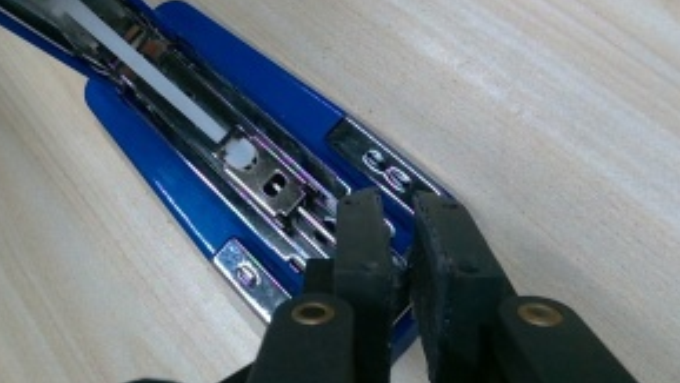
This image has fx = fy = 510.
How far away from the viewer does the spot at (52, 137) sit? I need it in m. About 0.185 m.
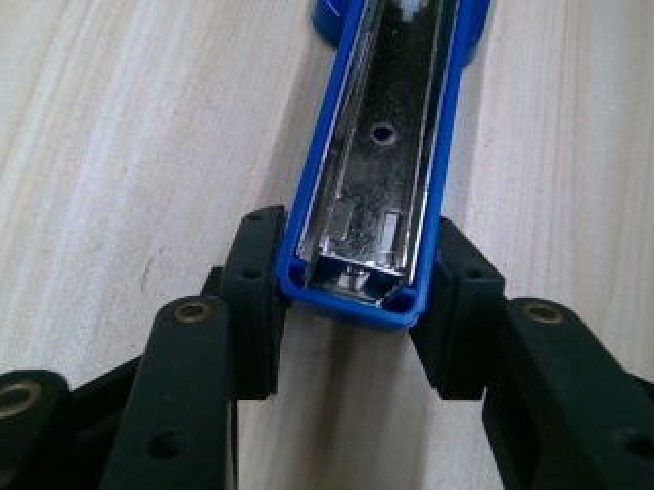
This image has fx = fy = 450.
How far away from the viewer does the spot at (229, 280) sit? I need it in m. About 0.074 m.
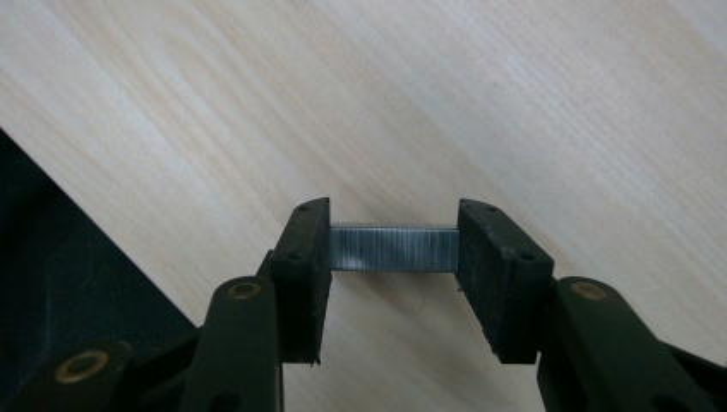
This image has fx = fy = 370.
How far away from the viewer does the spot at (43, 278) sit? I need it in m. About 0.162 m.
